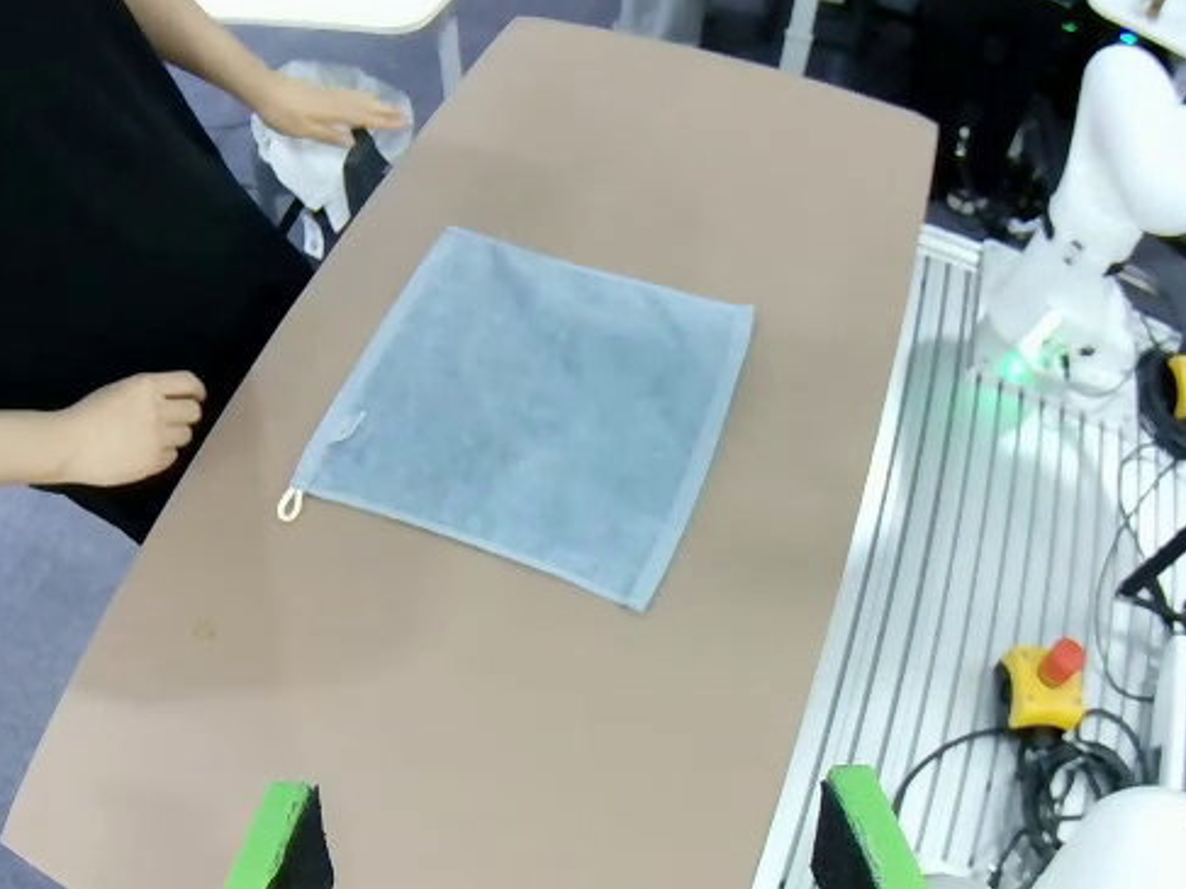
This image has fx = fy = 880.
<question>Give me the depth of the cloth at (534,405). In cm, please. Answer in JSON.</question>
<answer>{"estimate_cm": 81.2}</answer>
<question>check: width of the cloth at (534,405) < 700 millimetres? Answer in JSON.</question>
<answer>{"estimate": true}</answer>
